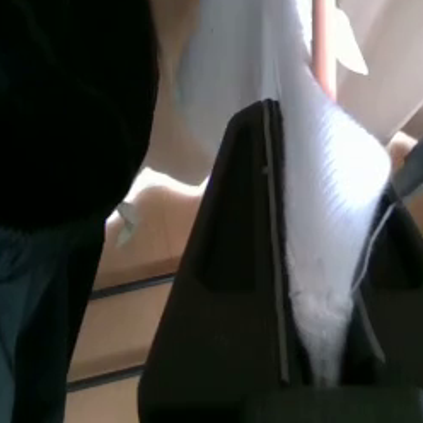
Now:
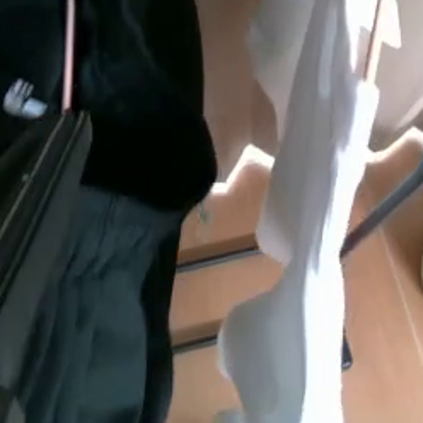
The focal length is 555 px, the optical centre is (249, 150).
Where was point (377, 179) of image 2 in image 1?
hidden
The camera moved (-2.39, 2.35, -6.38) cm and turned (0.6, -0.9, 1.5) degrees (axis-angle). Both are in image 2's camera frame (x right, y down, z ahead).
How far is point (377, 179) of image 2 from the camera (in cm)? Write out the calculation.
Match in image 1: hidden, so can't triangulate
Estimated depth ~ 135.1 cm
